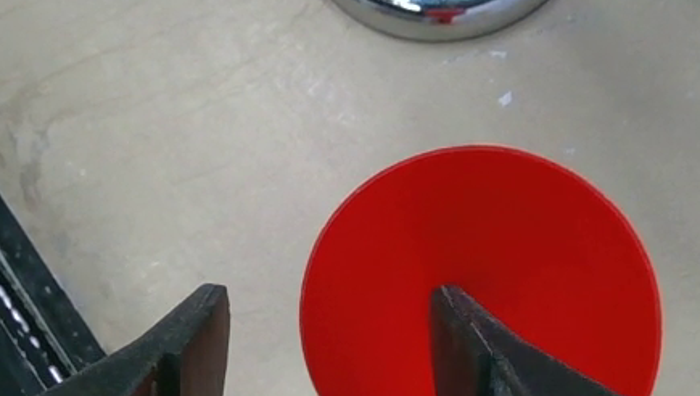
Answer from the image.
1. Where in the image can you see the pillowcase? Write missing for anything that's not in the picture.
missing
2. Tell me how far into the scene the red disc at <509, 279> sits, measured from the camera. Write missing for anything that's not in the picture.
164mm
